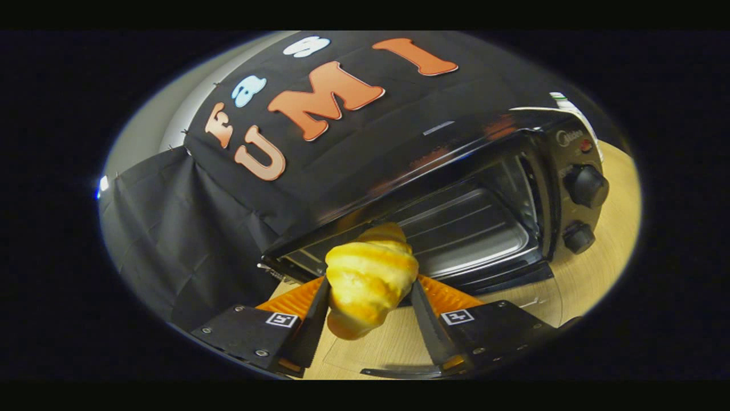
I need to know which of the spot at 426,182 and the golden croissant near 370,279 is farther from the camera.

The golden croissant near 370,279.

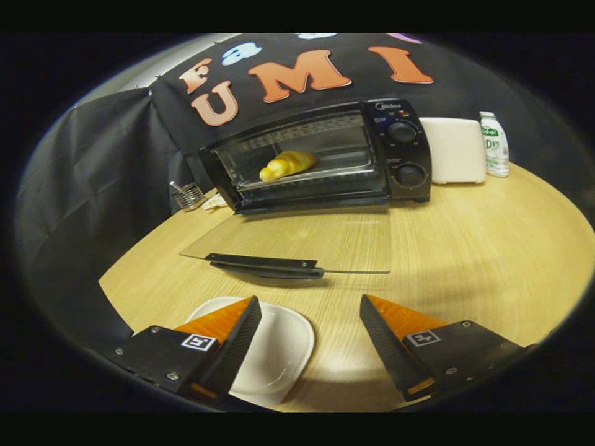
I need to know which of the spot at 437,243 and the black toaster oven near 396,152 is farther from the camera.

The black toaster oven near 396,152.

